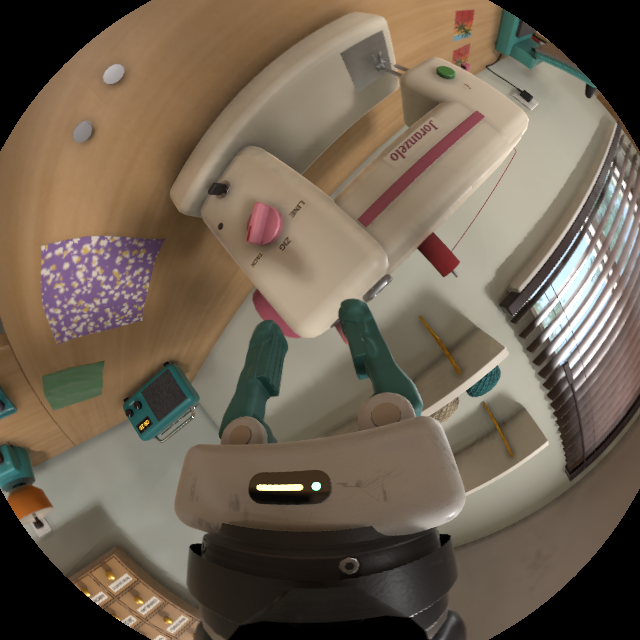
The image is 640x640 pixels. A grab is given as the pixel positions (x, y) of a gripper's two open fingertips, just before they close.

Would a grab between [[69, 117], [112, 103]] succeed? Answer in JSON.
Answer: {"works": false, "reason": "misses"}

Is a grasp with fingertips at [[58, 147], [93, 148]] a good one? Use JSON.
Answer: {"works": false, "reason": "slips"}

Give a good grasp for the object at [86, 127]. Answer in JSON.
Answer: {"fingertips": [[65, 128], [99, 134]]}

